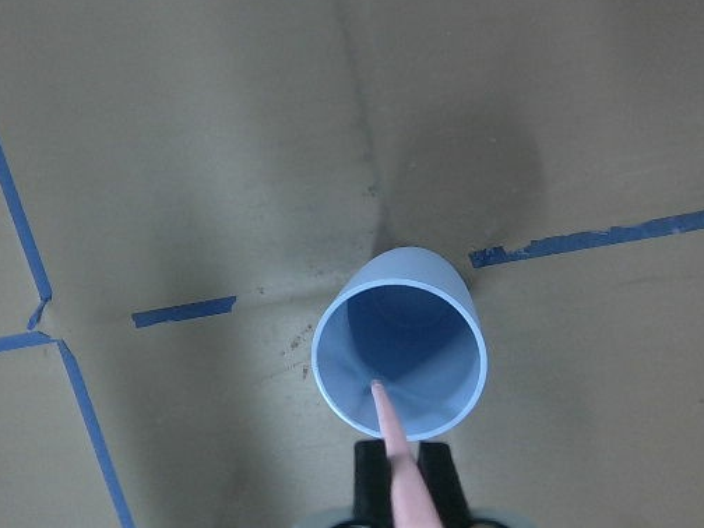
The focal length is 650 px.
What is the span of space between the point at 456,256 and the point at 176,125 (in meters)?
0.183

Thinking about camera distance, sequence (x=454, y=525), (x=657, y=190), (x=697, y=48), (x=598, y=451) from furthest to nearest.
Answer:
(x=598, y=451) → (x=657, y=190) → (x=697, y=48) → (x=454, y=525)

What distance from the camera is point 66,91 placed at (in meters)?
0.389

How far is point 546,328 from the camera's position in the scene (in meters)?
0.380

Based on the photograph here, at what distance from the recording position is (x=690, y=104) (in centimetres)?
33.2

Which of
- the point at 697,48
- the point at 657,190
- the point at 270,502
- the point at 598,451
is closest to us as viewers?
the point at 697,48

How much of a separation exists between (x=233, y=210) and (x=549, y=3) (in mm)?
212

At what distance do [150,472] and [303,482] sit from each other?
11.2 centimetres

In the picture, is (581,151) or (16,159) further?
(16,159)

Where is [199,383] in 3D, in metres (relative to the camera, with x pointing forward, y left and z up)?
(0.433, 0.102, -0.079)

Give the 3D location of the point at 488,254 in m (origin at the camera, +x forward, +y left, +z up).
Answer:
(0.374, -0.079, 0.005)

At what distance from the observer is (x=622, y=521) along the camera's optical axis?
0.409 m

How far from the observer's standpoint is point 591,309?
37.2 centimetres

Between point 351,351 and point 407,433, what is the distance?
0.057m

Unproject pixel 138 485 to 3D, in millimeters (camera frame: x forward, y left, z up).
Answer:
(466, 152, -158)

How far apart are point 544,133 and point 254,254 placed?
184 millimetres

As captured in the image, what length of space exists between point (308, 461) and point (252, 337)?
0.094 m

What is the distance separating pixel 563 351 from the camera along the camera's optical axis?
15.07 inches

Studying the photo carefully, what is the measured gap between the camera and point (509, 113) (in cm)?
34.9

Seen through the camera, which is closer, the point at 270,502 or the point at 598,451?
the point at 598,451

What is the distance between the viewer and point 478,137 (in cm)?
35.6

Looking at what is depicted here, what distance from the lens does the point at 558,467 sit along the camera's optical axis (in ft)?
1.330

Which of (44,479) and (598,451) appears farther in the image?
(44,479)
